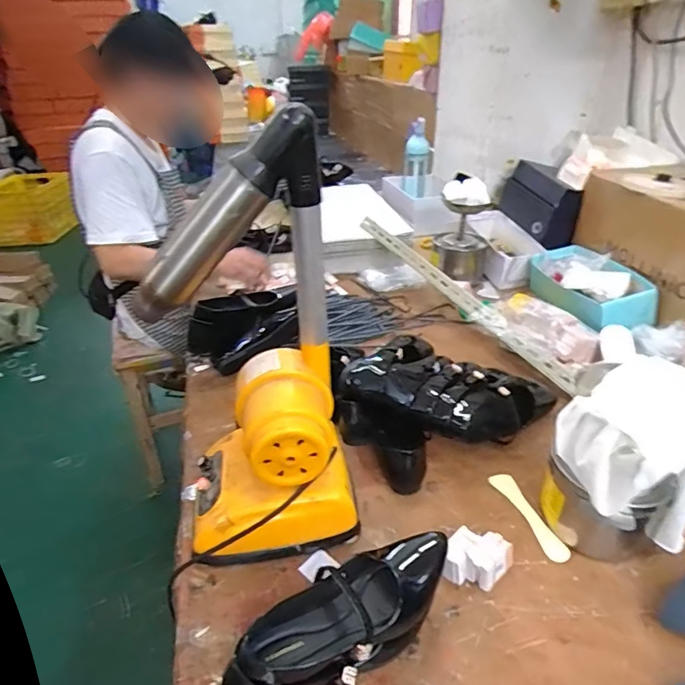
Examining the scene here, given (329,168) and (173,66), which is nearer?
(173,66)

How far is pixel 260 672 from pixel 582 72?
61.88 inches

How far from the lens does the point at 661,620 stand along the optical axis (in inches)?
20.06

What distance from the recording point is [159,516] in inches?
59.89

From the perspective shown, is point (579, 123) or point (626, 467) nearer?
point (626, 467)

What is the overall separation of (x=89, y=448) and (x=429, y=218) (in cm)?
159.4

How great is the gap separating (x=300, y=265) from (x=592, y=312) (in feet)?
2.29

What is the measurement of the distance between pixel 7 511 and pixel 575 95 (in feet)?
7.51

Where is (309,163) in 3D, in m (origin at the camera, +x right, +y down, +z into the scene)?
(-0.033, -0.179, 0.472)

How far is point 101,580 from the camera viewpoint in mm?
1357

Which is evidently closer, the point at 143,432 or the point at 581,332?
the point at 581,332

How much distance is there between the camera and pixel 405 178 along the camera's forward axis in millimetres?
1635

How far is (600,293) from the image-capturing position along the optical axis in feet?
3.26

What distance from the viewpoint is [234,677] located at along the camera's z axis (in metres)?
0.46

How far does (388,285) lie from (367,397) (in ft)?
1.95

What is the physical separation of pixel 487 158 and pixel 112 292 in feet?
3.88

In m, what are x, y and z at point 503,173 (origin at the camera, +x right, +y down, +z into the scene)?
(0.476, -0.501, 1.395)

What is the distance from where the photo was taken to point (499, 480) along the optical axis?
0.69 m

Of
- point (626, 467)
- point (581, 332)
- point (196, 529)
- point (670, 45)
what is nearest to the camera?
point (626, 467)

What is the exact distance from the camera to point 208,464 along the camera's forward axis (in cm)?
66.5

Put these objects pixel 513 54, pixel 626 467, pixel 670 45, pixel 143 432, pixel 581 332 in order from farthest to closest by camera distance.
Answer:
pixel 143 432
pixel 513 54
pixel 670 45
pixel 581 332
pixel 626 467

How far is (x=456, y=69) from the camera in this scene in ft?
4.87

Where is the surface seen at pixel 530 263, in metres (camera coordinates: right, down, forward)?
(0.471, -0.198, 1.182)
